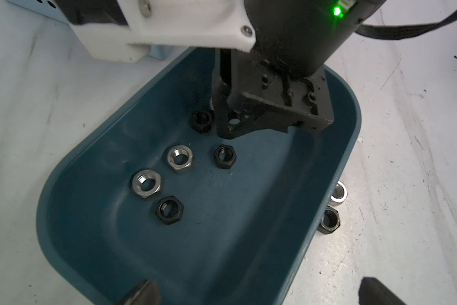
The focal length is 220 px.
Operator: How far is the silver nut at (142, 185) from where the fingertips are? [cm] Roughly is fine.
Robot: 14 centimeters from the fingertips.
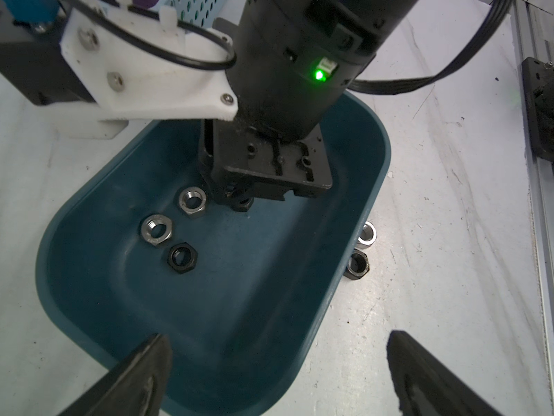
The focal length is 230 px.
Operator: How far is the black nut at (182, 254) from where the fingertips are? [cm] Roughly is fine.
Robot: 12 centimeters from the fingertips.
